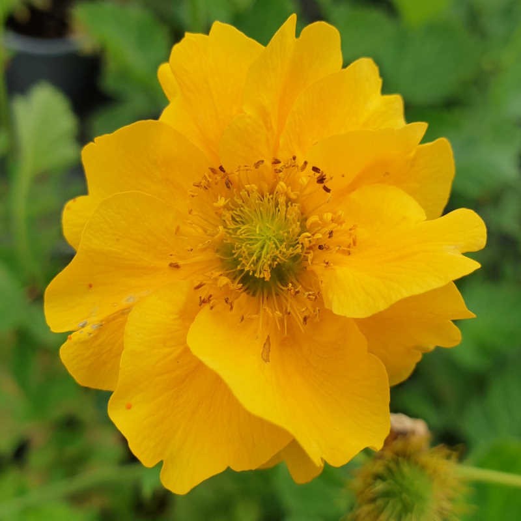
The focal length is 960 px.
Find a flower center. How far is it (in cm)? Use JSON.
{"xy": [262, 240], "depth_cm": 9.2}
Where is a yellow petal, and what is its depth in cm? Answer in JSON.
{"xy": [181, 400], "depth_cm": 8.7}
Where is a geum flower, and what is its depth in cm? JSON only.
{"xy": [260, 260], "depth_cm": 9.1}
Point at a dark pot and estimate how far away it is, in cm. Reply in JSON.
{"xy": [53, 68], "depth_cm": 18.7}
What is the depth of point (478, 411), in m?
0.127
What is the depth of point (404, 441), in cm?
9.6
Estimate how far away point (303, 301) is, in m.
0.090
